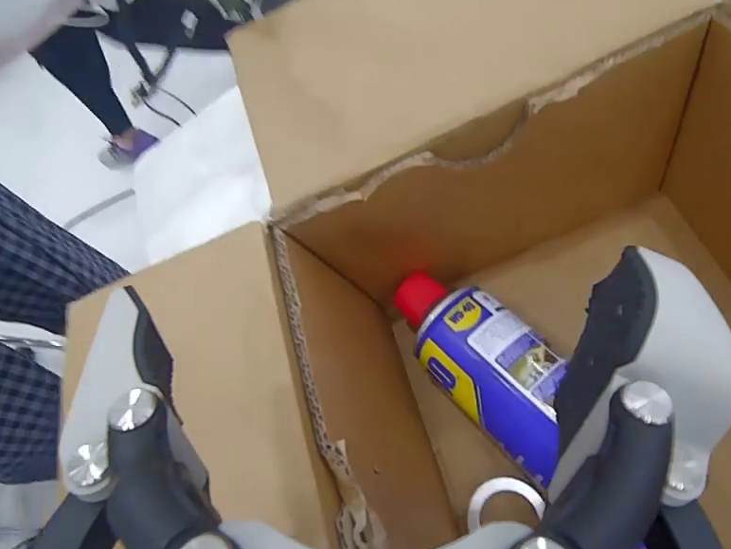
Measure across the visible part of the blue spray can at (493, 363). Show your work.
Physical size: about 6.3 cm
Edge pixels: (454, 404), (529, 326)
Size in the image = sqrt((529 - 454)^2 + (404 - 326)^2) = 108 px
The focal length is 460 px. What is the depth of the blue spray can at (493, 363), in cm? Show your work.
Distance from the camera = focal length * physical size / size in the image = 460 * 6.3 / 108 = 26.8 cm
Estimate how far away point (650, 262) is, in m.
0.09
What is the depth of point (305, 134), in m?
0.24
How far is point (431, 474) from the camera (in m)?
0.28
